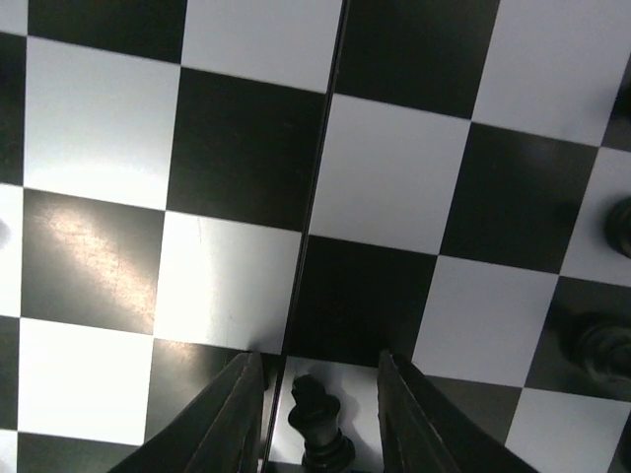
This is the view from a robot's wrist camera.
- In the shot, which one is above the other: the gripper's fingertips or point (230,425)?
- The gripper's fingertips.
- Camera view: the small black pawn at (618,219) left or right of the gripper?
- Right.
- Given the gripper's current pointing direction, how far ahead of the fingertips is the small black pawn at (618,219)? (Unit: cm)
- Roughly 1.2 cm.
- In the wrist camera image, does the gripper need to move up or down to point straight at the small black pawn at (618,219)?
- Up.
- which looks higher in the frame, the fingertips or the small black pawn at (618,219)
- The small black pawn at (618,219).
